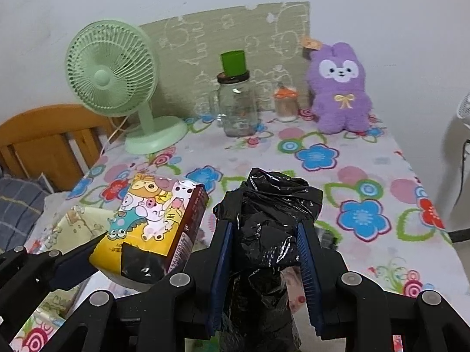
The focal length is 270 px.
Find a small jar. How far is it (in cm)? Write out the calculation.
Position in the image: (286, 103)
Endpoints: (285, 85), (287, 120)
Size in the image = √((287 − 285)² + (120 − 85)²) = 35 px
Real size ≈ 8.6 cm
Distance from the camera = focal length × real size ÷ size in the image = 270 × 8.6 ÷ 35 = 66.3 cm
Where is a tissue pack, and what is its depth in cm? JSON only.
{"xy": [153, 215], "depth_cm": 13.8}
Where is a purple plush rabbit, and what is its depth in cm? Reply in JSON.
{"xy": [340, 94], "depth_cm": 54.8}
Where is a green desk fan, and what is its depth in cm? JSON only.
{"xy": [114, 81], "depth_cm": 44.8}
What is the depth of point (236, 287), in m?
0.104
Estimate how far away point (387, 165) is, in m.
0.464
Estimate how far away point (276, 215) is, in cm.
12.2
